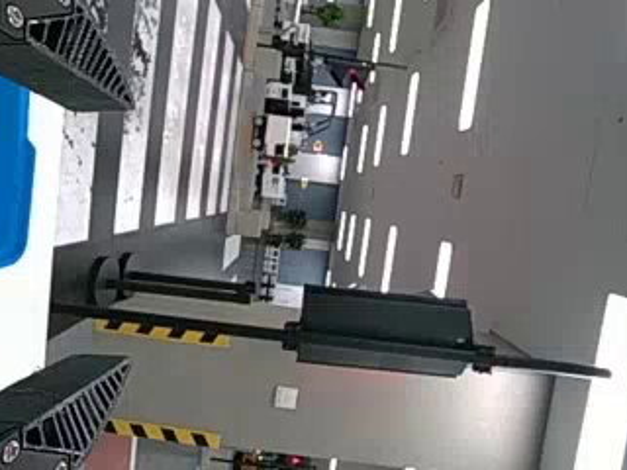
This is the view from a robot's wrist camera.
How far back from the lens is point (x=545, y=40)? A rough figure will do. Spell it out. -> Three hundred fifteen centimetres
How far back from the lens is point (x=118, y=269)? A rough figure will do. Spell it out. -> Two hundred sixty-six centimetres
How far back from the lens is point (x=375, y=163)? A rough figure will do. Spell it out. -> Eight hundred eighty-three centimetres
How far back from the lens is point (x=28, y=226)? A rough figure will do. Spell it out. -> Forty-one centimetres
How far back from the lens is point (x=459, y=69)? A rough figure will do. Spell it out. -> Four hundred eighty-five centimetres
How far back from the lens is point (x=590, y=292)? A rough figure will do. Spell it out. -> Two hundred thirty-two centimetres
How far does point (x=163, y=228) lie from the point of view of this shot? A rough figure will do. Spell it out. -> Three hundred forty-nine centimetres
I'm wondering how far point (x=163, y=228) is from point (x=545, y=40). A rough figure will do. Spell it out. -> Three hundred twenty-six centimetres
